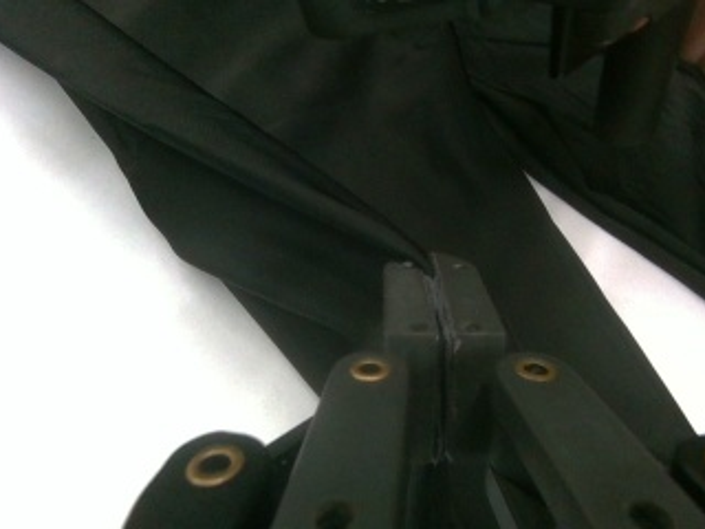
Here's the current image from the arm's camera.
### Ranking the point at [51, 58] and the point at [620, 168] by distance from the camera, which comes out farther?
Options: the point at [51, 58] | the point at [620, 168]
the point at [620, 168]

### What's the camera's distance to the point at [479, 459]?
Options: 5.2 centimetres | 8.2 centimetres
8.2 centimetres

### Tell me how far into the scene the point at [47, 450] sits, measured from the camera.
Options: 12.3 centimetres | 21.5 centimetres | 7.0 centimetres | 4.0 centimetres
12.3 centimetres

